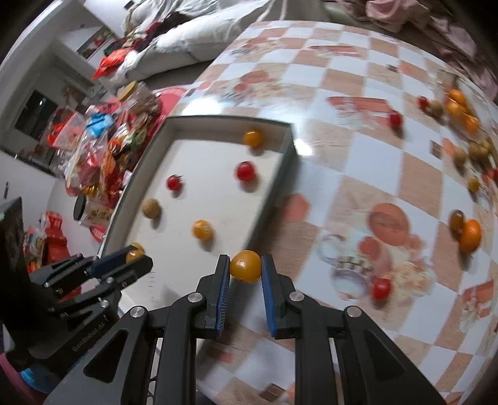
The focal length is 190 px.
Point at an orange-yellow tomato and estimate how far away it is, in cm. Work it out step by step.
Location: (246, 263)
Endpoints: (244, 281), (247, 250)
Size in pixels = sqrt((247 - 244)^2 + (281 - 250)^2) = 31 px
True size ≈ 2.0 cm
Distance = focal length * true size / size in pixels = 190 * 2.0 / 31 = 12.3 cm
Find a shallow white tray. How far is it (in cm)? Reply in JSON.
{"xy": [203, 149], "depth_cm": 25.6}
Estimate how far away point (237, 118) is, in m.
0.213
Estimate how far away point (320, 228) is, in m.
0.178
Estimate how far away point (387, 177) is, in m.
0.162
